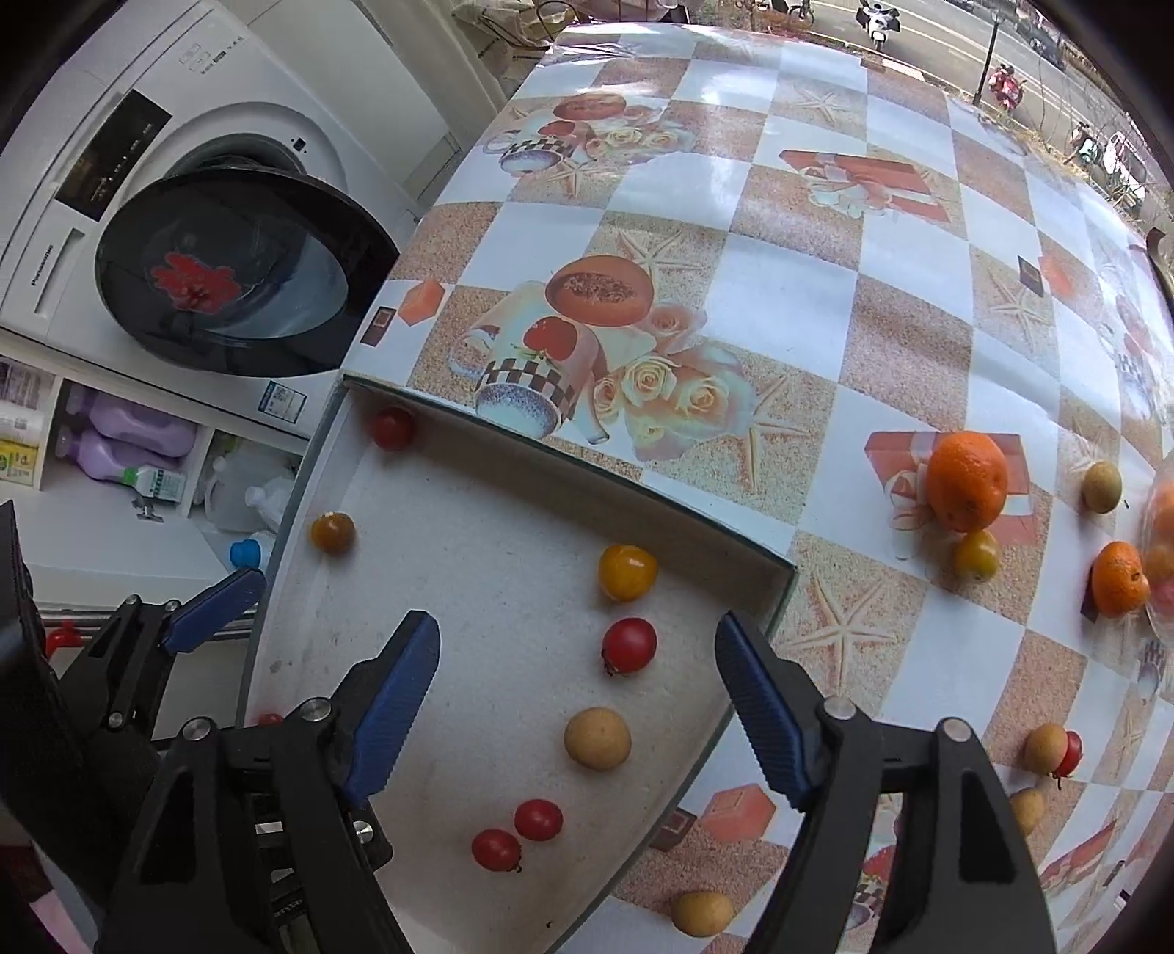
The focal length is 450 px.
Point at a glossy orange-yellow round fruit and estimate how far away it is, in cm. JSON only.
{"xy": [629, 568], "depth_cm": 15.7}
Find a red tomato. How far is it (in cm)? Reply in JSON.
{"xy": [536, 820], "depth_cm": 15.1}
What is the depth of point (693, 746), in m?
0.157
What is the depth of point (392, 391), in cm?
18.4
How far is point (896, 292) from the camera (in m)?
0.157
